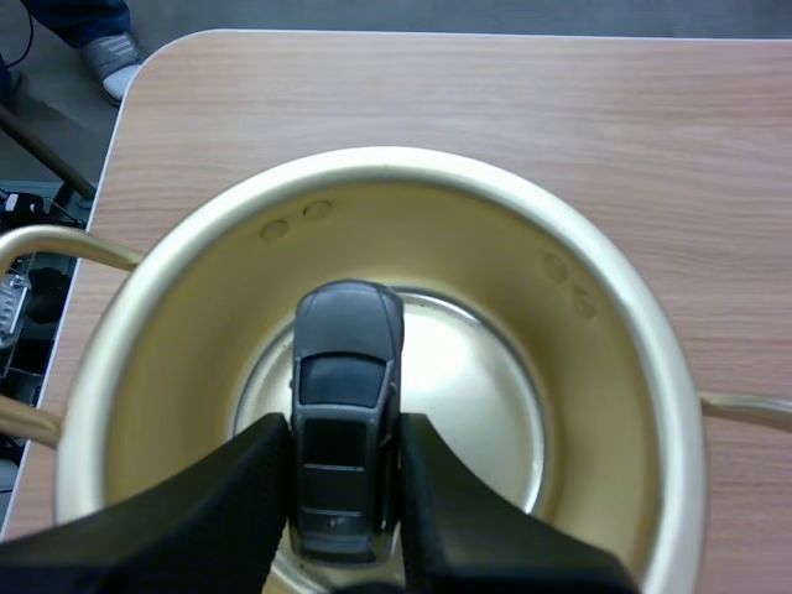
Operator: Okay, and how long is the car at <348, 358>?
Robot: 6 cm
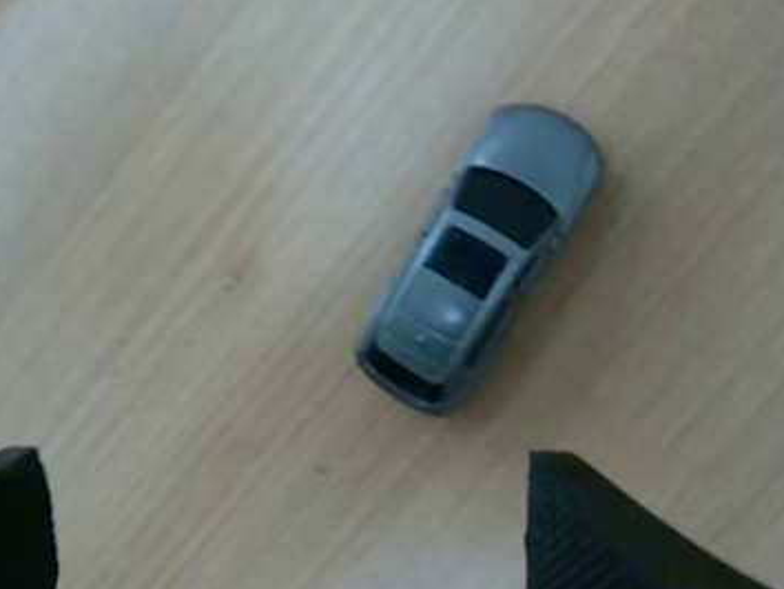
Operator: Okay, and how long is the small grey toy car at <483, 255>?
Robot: 7 cm
